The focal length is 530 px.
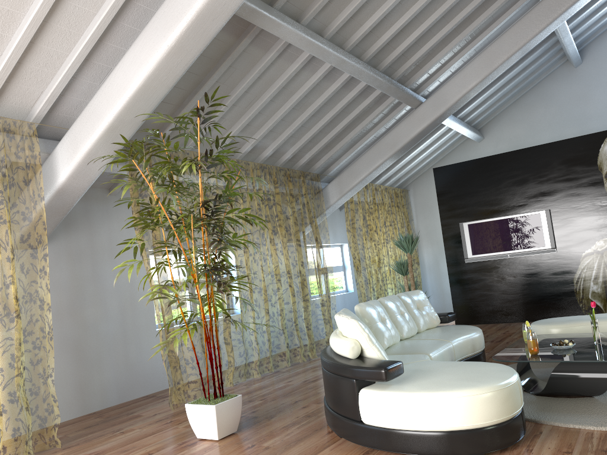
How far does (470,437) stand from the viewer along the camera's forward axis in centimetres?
283

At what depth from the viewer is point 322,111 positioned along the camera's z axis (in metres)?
6.60

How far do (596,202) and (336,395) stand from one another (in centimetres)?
576

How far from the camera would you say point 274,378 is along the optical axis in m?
5.83

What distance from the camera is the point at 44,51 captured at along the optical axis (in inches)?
152

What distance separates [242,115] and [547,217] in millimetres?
4786

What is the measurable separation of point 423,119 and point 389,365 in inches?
188

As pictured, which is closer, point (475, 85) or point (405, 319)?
point (405, 319)

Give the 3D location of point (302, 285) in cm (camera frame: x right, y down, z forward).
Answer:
(-4, 146, 1327)

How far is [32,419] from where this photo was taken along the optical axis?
827 cm

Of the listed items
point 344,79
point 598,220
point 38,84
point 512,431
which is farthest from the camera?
point 598,220

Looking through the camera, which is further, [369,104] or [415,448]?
[369,104]

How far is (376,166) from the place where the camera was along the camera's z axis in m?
7.56

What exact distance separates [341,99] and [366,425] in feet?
14.5

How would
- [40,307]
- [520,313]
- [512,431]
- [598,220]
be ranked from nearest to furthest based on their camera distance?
1. [512,431]
2. [598,220]
3. [520,313]
4. [40,307]

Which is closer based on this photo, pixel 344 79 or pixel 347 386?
pixel 347 386

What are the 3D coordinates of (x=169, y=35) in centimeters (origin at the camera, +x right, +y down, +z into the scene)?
(-92, -132, 362)

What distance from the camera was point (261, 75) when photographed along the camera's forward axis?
17.7ft

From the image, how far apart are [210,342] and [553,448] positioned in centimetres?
230

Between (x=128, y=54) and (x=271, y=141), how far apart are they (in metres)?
2.92

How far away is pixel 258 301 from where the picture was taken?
1037cm

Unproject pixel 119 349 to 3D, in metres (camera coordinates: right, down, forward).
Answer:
(-1.95, 1.30, 5.57)

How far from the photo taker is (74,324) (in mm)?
5193
